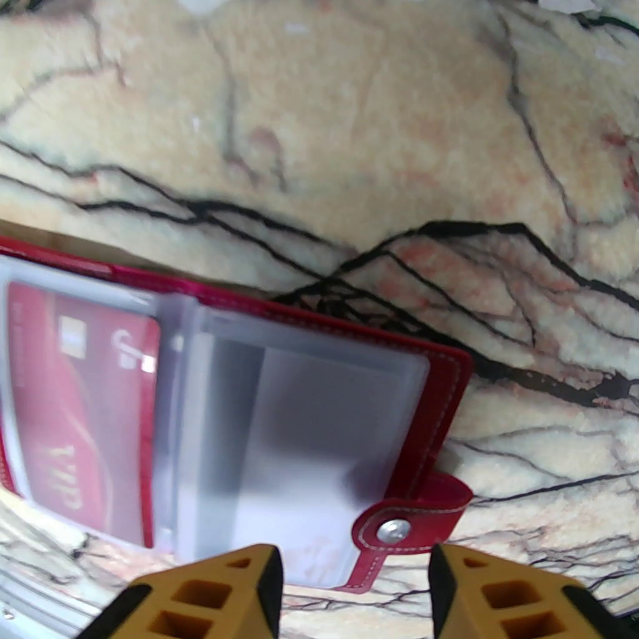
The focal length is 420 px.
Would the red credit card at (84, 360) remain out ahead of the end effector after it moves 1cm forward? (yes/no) Yes.
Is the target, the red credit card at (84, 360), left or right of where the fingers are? Left.
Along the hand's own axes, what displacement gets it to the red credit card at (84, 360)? 7.7cm left, 3.2cm up and 2.2cm forward.
